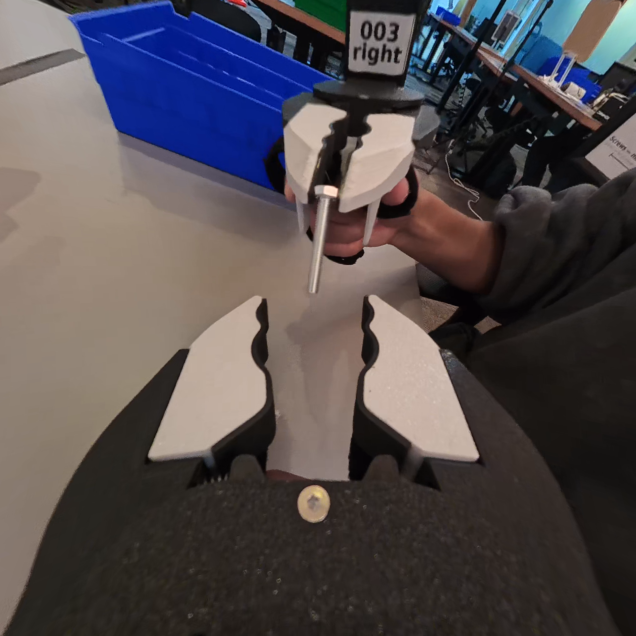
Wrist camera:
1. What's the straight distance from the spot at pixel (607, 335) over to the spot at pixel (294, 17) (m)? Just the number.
1.685
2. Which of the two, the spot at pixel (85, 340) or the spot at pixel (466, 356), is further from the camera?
spot at pixel (466, 356)
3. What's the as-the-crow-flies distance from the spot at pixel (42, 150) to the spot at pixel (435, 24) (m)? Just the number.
6.093
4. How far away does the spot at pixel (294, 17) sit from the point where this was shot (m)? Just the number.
1.183
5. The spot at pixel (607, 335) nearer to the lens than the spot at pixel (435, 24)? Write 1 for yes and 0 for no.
1
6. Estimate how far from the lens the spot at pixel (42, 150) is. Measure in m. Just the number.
0.295
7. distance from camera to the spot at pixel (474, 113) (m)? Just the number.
2.368
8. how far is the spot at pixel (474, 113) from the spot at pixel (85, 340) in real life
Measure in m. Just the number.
3.240
